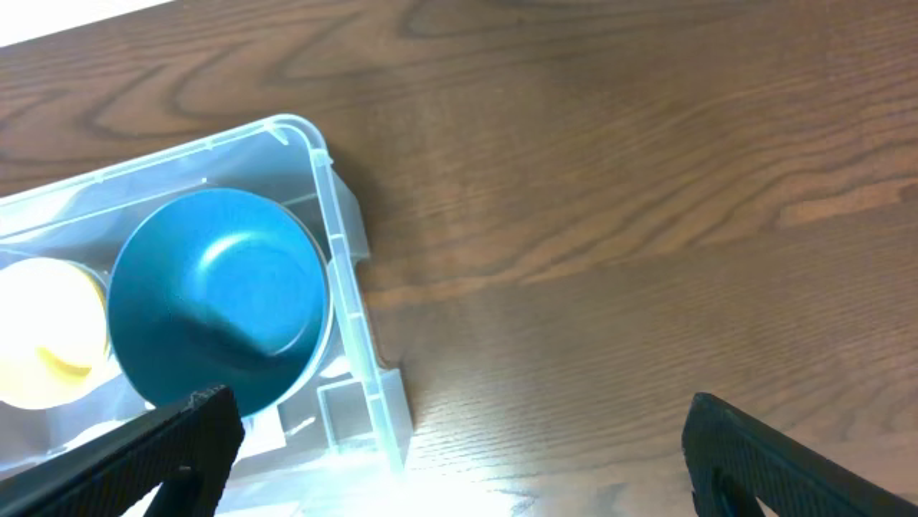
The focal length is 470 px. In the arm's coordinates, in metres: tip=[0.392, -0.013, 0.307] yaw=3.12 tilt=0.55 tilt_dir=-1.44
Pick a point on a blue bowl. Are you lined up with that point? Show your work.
Blue bowl: pixel (221, 300)
Going straight down, the gripper lands at: (491, 337)
Gap right in the image ~ -0.229 m
Gap up in the image ~ 0.031 m
Image right, in the arm's axes = (cos(yaw), sin(yaw)) = (cos(3.12), sin(3.12)) = (-1.000, 0.022)
Image up, in the arm's axes = (-sin(yaw), cos(yaw)) = (-0.022, -1.000)
Move = gap right * image right + gap up * image up = -0.229 * (-1.000, 0.022) + 0.031 * (-0.022, -1.000) = (0.228, -0.036) m
Target = tip + move = (0.392, -0.013) + (0.228, -0.036) = (0.620, -0.049) m
Length of the move = sqrt(0.228**2 + (-0.036)**2) = 0.231 m
Lined up (within 0.02 m)? 0.231 >= 0.02, so no
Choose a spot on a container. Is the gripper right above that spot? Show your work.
Container: pixel (323, 451)
Going straight down, the gripper lands at: (491, 337)
Gap right in the image ~ -0.150 m
Gap up in the image ~ -0.102 m
Image right, in the arm's axes = (cos(yaw), sin(yaw)) = (cos(3.12), sin(3.12)) = (-1.000, 0.022)
Image up, in the arm's axes = (-sin(yaw), cos(yaw)) = (-0.022, -1.000)
Move = gap right * image right + gap up * image up = -0.150 * (-1.000, 0.022) + (-0.102) * (-0.022, -1.000) = (0.152, 0.099) m
Target = tip + move = (0.392, -0.013) + (0.152, 0.099) = (0.544, 0.086) m
Length of the move = sqrt(0.152**2 + 0.099**2) = 0.181 m
Lined up (within 0.02 m)? 0.181 >= 0.02, so no
